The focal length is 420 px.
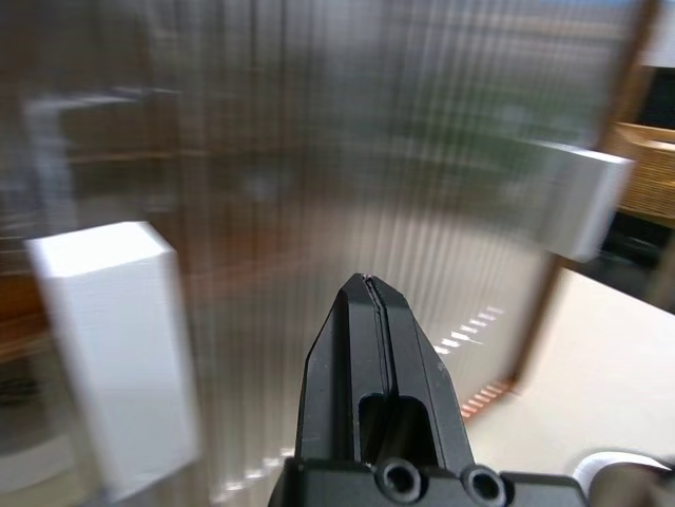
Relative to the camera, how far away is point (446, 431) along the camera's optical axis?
6.5 centimetres

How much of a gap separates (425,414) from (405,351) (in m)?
0.013

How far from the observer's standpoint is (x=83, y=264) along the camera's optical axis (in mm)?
74

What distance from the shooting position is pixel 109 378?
0.082m

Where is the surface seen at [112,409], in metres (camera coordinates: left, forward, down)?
(0.047, 0.085, 0.032)

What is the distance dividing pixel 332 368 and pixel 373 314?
16mm

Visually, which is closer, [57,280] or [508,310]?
[57,280]

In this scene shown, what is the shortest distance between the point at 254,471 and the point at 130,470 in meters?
0.074

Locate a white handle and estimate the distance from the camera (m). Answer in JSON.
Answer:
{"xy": [117, 350], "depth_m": 0.081}

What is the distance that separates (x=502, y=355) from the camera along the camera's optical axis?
28.6cm

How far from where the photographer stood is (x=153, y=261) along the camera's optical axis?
80 mm

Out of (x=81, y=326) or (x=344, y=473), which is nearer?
(x=344, y=473)

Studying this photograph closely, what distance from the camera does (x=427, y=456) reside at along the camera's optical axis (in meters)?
0.065

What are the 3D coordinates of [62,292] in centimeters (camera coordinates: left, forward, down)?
(4.8, 7.2, 0.7)

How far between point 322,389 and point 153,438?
50 mm

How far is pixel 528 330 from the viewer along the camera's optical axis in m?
0.292

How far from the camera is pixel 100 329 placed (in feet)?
0.260

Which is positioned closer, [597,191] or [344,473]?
[344,473]
